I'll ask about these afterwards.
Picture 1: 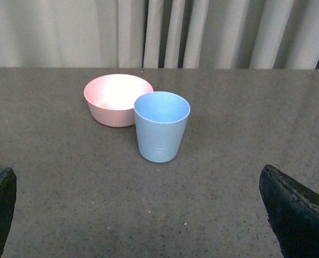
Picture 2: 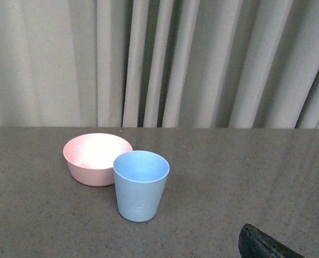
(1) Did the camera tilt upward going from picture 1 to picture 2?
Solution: yes
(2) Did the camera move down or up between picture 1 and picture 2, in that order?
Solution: up
